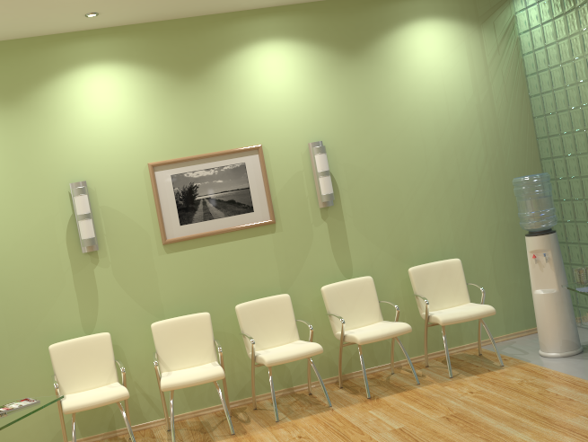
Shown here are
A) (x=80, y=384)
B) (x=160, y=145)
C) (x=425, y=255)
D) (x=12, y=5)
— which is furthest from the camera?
(x=425, y=255)

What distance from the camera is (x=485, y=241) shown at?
7477 millimetres

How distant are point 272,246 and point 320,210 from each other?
1.76 feet

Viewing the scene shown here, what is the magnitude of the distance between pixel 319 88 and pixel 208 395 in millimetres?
2838

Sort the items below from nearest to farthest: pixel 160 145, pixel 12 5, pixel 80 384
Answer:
pixel 12 5 → pixel 80 384 → pixel 160 145

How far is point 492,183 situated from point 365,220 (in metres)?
1.30

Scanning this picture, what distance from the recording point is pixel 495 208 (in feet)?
24.6

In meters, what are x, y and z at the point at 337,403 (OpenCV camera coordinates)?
(0.34, 1.46, 6.40)

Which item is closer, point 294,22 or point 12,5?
point 12,5

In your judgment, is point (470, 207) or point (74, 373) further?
point (470, 207)

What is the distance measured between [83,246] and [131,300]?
0.61 meters

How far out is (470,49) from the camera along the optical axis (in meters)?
7.45

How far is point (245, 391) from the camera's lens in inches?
270

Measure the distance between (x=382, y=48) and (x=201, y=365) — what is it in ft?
10.6

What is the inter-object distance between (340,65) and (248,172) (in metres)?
1.29

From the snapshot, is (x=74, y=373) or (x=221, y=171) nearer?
(x=74, y=373)

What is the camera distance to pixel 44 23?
6076 millimetres

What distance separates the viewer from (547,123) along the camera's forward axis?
24.3 ft

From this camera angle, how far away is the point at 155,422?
262 inches

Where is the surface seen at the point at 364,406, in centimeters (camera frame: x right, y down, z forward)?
(54, 143, 620)

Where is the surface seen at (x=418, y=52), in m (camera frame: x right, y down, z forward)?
(1.14, -1.54, 7.31)

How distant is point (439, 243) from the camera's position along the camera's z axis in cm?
735

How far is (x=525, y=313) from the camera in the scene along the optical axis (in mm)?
7583
